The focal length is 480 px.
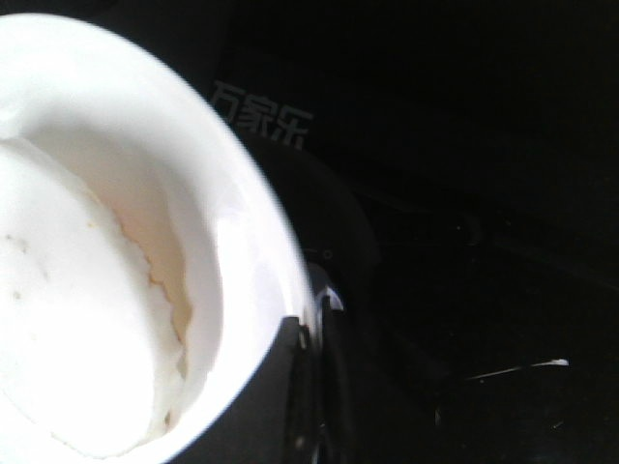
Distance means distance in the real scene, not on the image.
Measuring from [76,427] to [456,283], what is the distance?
0.132 metres

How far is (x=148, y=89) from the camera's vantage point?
0.395 feet

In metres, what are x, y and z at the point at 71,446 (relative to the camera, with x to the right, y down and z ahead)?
(-0.069, 0.066, 0.141)

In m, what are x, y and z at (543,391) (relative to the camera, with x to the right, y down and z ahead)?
(0.082, 0.059, 0.166)

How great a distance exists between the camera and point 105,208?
0.436ft

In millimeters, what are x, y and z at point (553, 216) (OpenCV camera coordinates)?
(86, -2, 168)

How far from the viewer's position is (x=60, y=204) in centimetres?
13.3

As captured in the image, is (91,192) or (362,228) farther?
(362,228)

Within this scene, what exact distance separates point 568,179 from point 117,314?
15.2cm

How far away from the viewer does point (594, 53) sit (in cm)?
16.5

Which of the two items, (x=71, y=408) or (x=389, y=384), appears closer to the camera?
(x=389, y=384)

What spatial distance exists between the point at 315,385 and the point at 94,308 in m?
0.078

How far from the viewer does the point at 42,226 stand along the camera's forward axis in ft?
0.442

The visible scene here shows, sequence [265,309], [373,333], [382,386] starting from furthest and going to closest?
[373,333]
[265,309]
[382,386]

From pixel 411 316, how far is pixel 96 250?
0.110 m

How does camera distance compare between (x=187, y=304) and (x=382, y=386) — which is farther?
(x=187, y=304)

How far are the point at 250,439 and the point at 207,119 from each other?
0.080 m

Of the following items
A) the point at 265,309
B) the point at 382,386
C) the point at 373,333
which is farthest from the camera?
the point at 373,333

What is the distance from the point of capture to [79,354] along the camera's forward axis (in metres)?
0.135

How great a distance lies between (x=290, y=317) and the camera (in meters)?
0.101

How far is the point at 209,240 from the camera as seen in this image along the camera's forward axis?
0.127m

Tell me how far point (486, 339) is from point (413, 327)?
1.01 inches

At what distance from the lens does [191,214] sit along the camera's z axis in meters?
0.128
